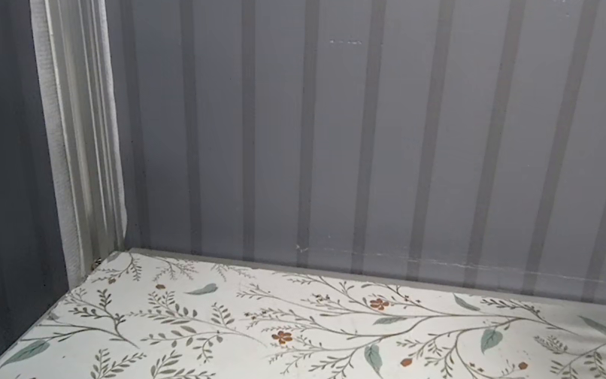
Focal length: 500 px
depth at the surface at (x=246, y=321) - 406 millimeters
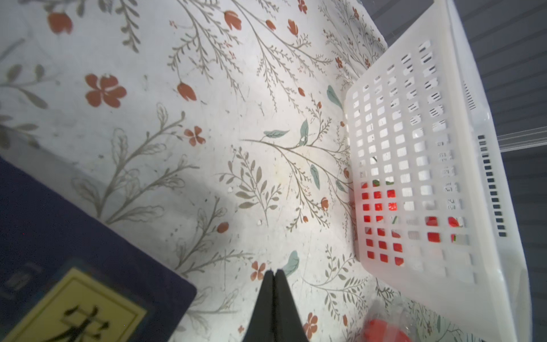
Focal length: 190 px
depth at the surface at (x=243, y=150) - 138 millimeters
